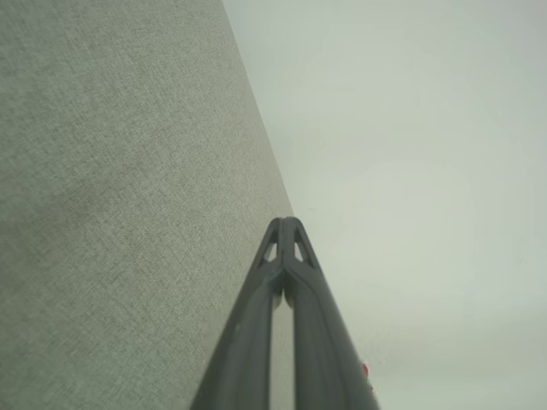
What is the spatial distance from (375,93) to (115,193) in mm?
497

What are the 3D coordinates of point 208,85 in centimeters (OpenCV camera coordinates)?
(-5.2, -9.5, 21.8)

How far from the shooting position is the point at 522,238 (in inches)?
23.93

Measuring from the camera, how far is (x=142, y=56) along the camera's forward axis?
6.03 inches

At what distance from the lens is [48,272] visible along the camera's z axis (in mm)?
108

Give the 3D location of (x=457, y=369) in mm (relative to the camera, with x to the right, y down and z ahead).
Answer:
(590, 530, 868)

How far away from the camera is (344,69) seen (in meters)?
0.489

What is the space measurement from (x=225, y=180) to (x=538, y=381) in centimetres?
117.8

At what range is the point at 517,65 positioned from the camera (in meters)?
0.426

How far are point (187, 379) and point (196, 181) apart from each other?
0.124m

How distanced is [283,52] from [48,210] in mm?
487

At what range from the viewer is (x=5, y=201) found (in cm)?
9.6

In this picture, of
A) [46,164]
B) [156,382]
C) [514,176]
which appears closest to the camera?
[46,164]

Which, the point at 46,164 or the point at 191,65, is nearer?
the point at 46,164

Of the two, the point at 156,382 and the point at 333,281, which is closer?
the point at 156,382

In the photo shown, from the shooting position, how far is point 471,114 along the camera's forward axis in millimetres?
486

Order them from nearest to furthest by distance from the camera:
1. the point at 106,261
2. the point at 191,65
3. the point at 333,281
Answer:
the point at 106,261, the point at 191,65, the point at 333,281

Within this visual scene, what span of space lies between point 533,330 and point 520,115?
0.665 m

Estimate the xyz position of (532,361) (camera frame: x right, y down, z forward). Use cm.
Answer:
(79.6, 48.4, 80.4)

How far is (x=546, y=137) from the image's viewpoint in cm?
47.7

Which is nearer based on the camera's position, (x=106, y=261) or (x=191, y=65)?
(x=106, y=261)

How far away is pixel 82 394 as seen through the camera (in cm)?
11.8

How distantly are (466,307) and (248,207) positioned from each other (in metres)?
0.826
